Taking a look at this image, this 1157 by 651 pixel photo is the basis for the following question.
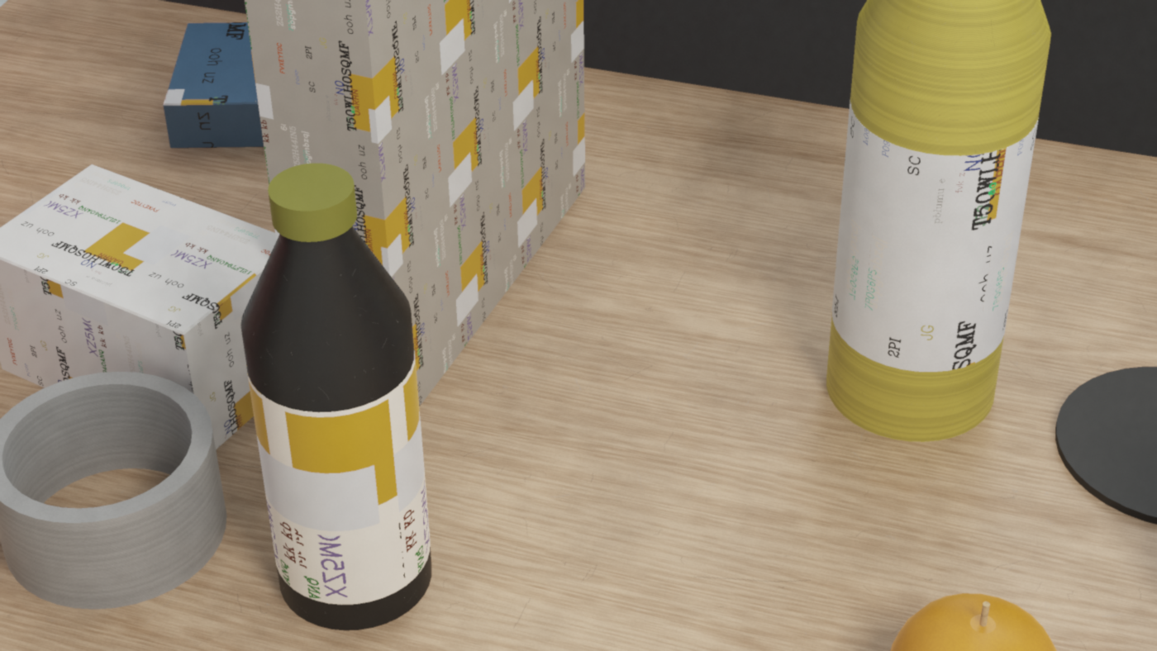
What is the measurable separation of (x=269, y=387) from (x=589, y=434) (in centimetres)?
20.0

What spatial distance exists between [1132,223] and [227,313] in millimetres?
460

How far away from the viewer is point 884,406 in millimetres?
855

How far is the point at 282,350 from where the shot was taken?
0.696 m

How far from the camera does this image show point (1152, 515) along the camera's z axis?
0.818 metres

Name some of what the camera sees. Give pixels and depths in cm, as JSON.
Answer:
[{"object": "bottle", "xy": [336, 411], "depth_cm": 70.7}]

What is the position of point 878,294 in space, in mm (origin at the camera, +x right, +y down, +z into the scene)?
(126, -13, 822)

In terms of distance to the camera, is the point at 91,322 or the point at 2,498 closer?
the point at 2,498

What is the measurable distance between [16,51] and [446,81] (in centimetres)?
41.9

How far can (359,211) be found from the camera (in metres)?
0.806

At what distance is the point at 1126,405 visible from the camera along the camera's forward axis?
874 mm

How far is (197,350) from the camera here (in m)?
0.827

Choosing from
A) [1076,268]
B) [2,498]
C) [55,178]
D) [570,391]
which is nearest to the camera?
[2,498]

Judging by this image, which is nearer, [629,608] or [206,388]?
[629,608]

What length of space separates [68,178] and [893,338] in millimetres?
460

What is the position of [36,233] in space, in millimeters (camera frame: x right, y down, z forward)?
(-241, -41, 872)

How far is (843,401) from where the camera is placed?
873 millimetres

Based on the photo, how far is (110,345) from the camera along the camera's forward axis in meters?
0.849
